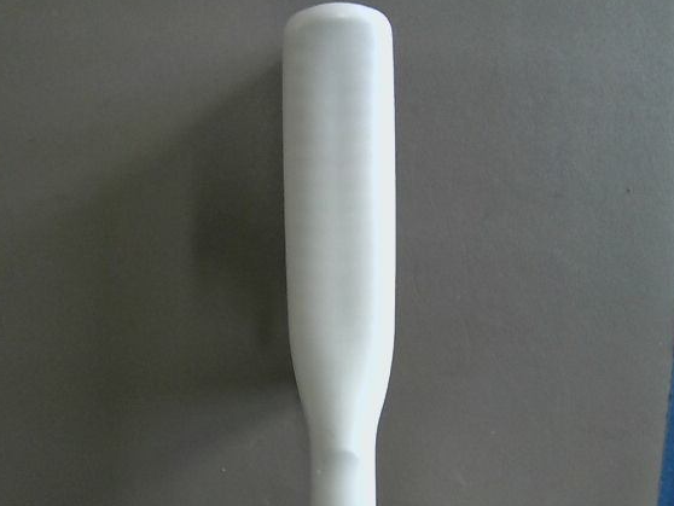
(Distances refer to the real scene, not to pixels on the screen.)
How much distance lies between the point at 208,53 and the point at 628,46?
18.6cm

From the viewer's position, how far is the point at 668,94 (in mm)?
244

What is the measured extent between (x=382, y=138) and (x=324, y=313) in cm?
6.6

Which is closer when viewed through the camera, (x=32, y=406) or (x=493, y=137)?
(x=493, y=137)

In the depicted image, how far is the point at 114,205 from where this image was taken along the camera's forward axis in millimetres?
263

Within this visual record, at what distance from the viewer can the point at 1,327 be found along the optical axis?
0.27 meters

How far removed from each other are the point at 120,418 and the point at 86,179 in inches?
4.55

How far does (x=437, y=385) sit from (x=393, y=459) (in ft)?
0.13

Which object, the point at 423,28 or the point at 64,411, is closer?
the point at 423,28

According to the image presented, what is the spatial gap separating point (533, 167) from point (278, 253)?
12.1 centimetres

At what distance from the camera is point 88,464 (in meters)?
0.27

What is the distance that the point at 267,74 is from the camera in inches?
10.01

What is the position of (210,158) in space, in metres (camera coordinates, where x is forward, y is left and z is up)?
(0.258, 0.058, 0.044)

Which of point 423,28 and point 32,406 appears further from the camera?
point 32,406

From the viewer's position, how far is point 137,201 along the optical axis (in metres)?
0.26

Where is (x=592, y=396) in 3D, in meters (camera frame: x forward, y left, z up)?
(0.254, -0.116, -0.066)

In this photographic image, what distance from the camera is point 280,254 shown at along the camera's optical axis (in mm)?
259

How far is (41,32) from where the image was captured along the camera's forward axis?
0.852 ft

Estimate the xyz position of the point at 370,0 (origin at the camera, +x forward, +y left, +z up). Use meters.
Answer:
(0.249, -0.015, 0.113)

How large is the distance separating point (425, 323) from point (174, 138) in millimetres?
144

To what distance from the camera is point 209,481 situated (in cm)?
26.8
